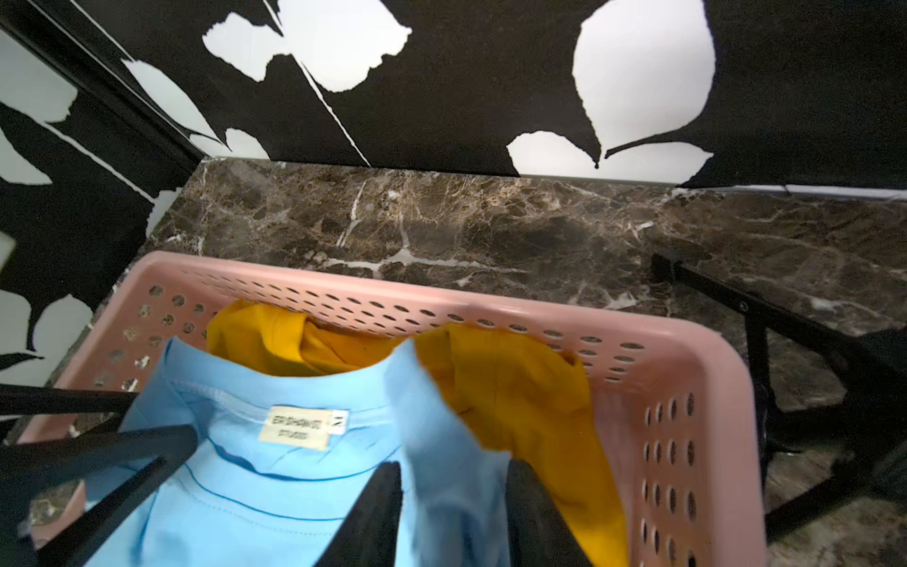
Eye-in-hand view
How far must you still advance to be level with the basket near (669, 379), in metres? around 0.038 metres
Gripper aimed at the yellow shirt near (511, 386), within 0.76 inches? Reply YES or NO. NO
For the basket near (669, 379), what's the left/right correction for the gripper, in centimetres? 8.8 centimetres to the right
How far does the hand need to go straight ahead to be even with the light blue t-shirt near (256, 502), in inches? around 1.3 inches
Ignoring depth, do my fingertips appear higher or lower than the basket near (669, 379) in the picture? lower
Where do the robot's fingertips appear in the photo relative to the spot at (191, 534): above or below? above
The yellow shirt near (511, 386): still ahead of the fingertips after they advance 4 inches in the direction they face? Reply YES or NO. NO
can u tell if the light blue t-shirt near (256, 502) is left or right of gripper left
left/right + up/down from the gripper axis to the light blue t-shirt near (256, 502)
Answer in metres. 0.095 metres to the left, 0.069 metres down
